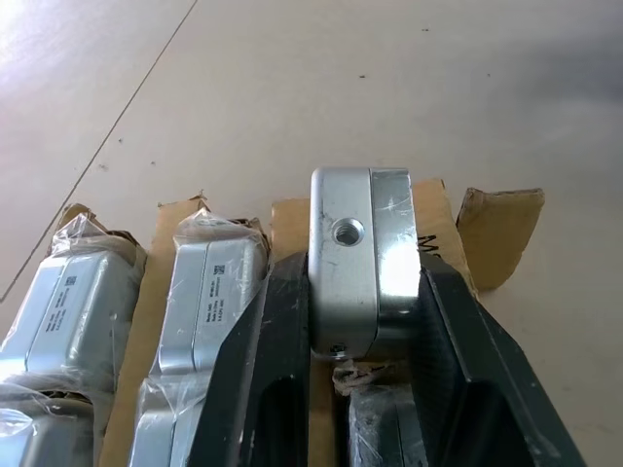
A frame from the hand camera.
Which is the more distant of the spot at (x=188, y=37) and the cardboard divider tray @ (x=492, y=226)?
The spot at (x=188, y=37)

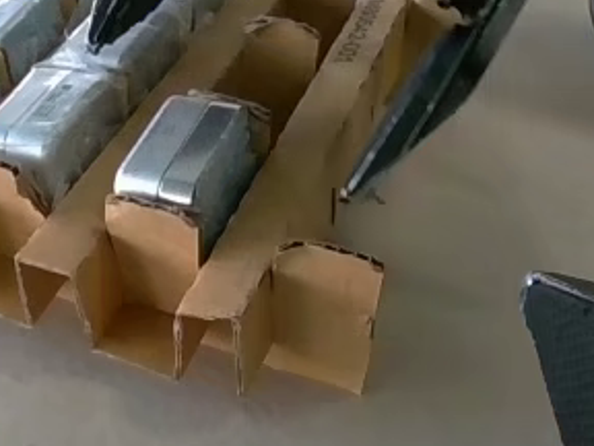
Which is the more distant of the spot at (x=417, y=23) and the cameras @ (x=186, y=153)?
The spot at (x=417, y=23)

